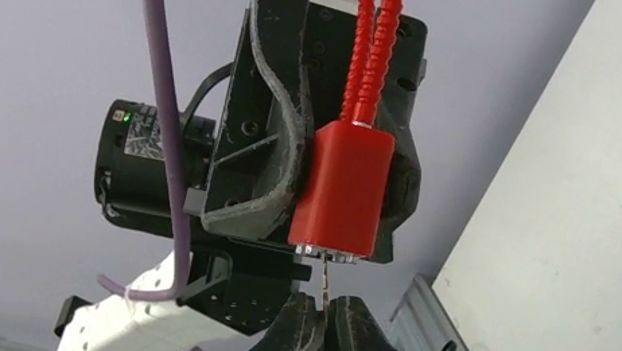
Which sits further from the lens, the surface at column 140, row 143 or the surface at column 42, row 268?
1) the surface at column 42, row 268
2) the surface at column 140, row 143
1
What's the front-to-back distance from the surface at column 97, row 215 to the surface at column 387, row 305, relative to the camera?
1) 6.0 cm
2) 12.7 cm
2
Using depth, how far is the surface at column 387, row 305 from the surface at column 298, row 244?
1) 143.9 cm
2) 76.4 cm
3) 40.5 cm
2
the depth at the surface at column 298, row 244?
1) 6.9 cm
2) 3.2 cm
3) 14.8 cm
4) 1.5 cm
3
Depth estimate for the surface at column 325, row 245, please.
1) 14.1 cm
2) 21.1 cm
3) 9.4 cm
1
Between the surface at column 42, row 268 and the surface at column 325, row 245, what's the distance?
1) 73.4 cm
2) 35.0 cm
1
